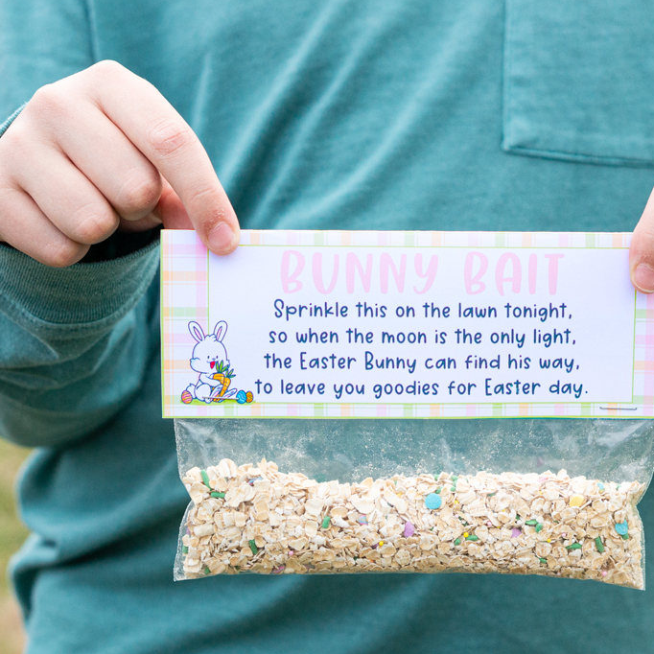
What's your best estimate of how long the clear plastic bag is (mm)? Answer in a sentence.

At full length, the clear plastic bag measures close to 157 mm.

